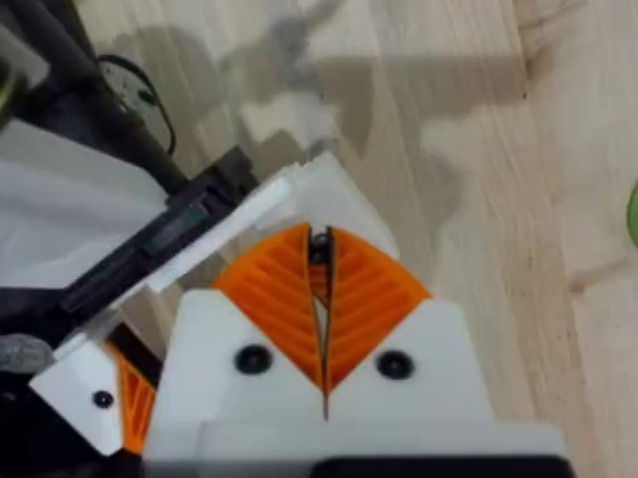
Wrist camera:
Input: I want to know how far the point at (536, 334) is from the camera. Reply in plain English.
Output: From where the picture was taken, the point at (536, 334) is about 408 mm away.
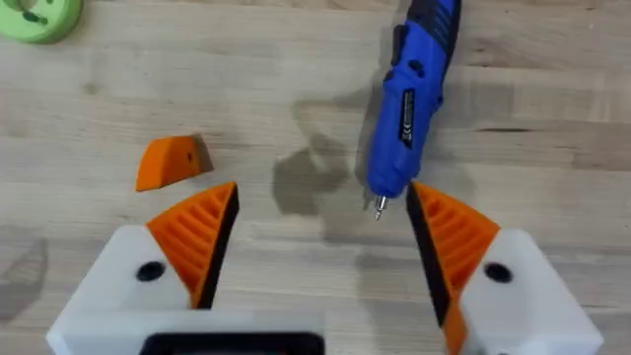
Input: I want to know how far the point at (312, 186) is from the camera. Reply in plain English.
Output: From where the picture was taken, the point at (312, 186) is about 364 mm away.
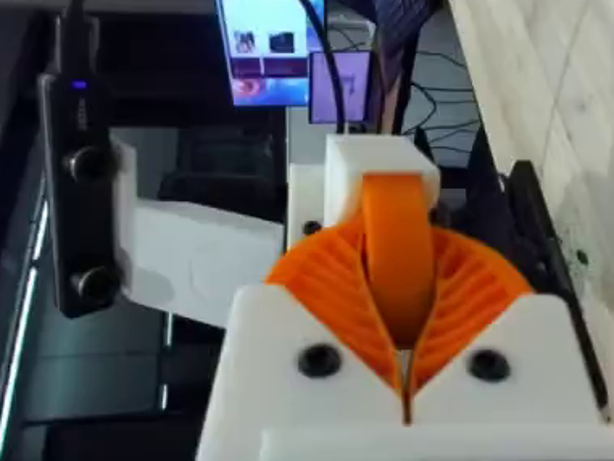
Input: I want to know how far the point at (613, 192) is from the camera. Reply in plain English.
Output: From where the picture was taken, the point at (613, 192) is about 337 mm away.
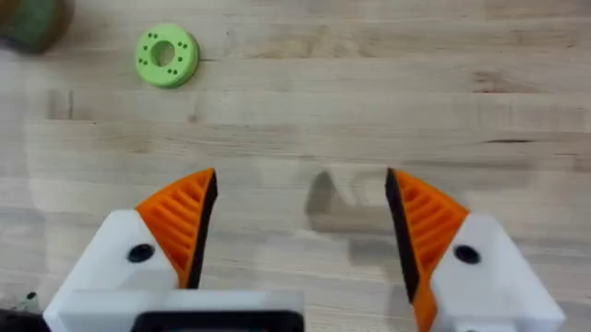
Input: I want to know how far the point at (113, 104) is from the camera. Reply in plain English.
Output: From where the picture was taken, the point at (113, 104) is about 500 mm away.
